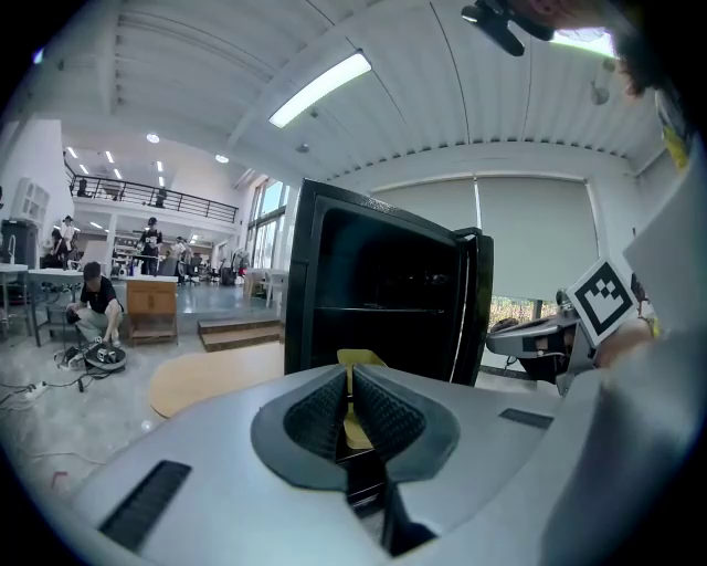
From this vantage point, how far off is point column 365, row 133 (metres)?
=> 1.64 m
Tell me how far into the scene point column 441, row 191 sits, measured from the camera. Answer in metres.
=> 1.91 m
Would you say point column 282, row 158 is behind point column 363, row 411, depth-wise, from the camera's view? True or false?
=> true
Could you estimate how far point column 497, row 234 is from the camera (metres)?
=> 1.54 m
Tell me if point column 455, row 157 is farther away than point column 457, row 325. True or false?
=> true
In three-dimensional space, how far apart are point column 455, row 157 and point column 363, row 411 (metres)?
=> 2.63 m
